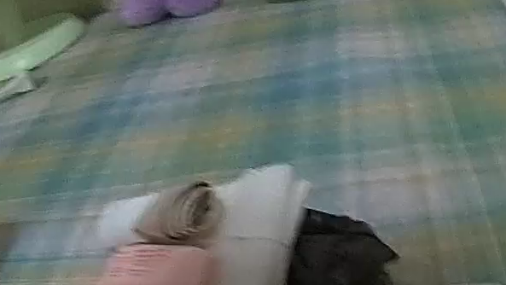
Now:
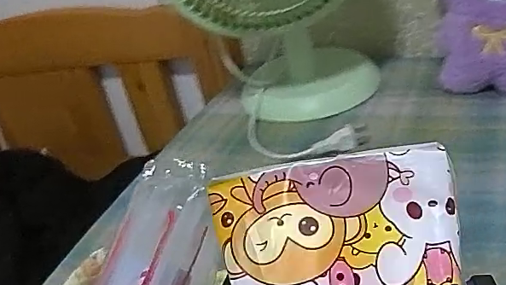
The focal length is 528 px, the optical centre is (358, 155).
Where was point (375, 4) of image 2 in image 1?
out of view
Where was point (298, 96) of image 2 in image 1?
[5, 58]
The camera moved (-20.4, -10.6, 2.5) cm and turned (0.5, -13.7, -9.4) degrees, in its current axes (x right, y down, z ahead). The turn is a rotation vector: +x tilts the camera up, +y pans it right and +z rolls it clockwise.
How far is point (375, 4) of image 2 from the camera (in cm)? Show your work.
Match in image 1: out of view, so can't triangulate
Estimated depth ≈ 67.2 cm
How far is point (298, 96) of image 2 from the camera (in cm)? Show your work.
Match in image 1: (5, 58)
Lens distortion: too large to triangulate
Estimated depth ≈ 60.1 cm
